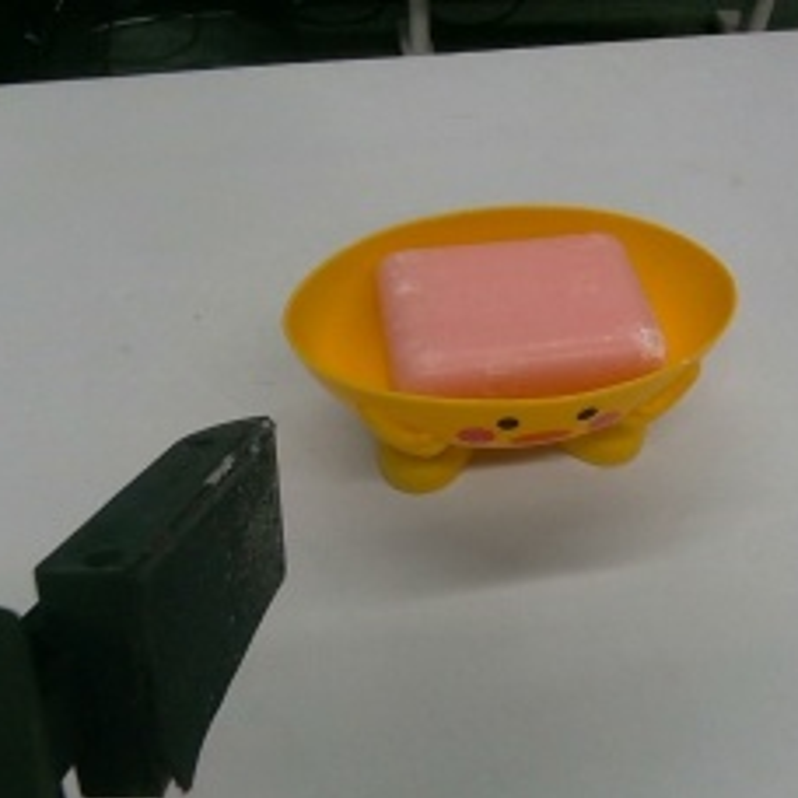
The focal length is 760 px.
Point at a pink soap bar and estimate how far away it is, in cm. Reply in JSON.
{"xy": [519, 320], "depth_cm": 20.9}
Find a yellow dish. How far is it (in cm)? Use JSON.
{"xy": [432, 428], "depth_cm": 20.0}
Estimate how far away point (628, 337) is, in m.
0.207
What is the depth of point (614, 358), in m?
0.206
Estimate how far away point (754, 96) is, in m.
0.383
